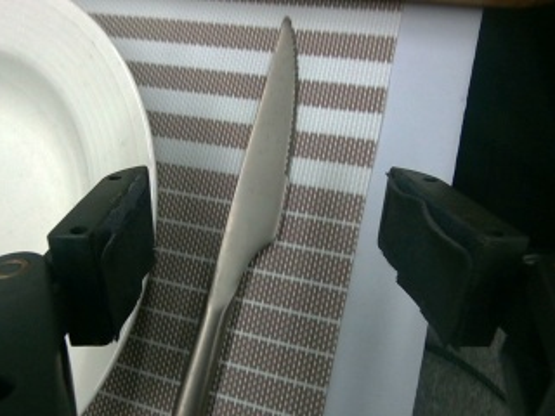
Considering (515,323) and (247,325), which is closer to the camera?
(515,323)

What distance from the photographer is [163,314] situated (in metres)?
0.153

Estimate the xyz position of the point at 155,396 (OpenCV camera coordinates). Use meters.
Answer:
(-0.050, 0.077, 0.149)

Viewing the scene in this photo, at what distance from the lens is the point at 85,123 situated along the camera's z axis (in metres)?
0.141

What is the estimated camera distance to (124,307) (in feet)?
0.265

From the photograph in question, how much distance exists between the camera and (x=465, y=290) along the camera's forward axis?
0.252ft

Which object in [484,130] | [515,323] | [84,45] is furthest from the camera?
[484,130]

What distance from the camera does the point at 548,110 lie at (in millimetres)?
158

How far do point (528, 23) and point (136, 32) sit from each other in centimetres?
16.3

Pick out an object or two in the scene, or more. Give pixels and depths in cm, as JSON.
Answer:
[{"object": "striped placemat", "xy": [325, 174], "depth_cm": 15.6}, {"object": "table knife", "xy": [255, 215], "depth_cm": 15.4}]

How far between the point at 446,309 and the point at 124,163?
0.363 ft

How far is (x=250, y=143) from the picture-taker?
15.8cm

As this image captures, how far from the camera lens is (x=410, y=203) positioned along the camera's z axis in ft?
0.303

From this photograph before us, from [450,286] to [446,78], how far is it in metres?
0.105

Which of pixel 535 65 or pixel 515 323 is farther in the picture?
pixel 535 65

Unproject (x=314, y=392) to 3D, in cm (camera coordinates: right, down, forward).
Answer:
(1.4, 7.0, 14.5)

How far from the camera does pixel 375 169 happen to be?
154 mm

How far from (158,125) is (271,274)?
8.3cm
